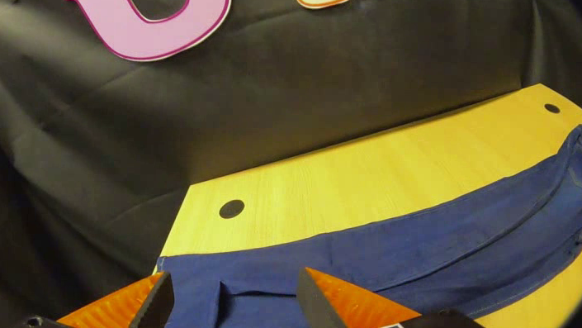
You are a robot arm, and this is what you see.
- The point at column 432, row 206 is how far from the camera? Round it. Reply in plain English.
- Measured from the camera, the point at column 432, row 206 is 39 cm away.
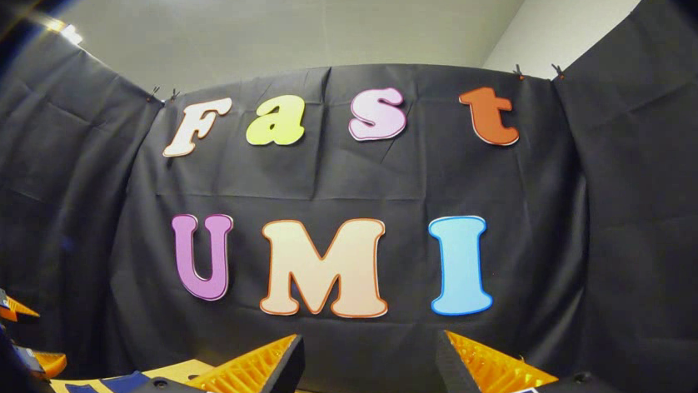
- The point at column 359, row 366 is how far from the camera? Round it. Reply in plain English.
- Measured from the camera, the point at column 359, row 366 is 58 cm away.
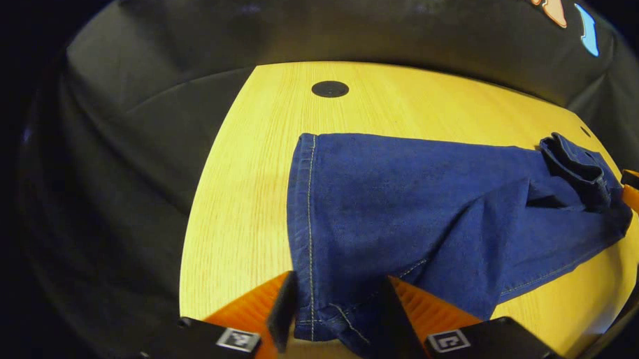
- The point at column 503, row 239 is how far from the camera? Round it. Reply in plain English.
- Measured from the camera, the point at column 503, row 239 is 12 cm away.
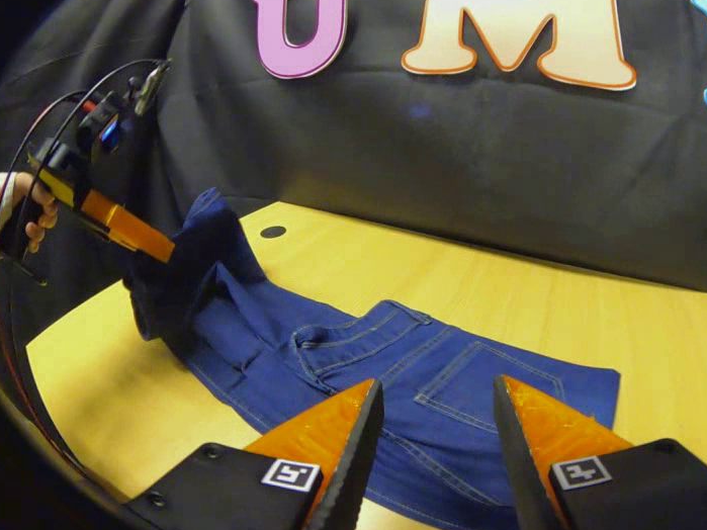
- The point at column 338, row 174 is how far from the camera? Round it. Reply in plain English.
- Measured from the camera, the point at column 338, row 174 is 64 cm away.
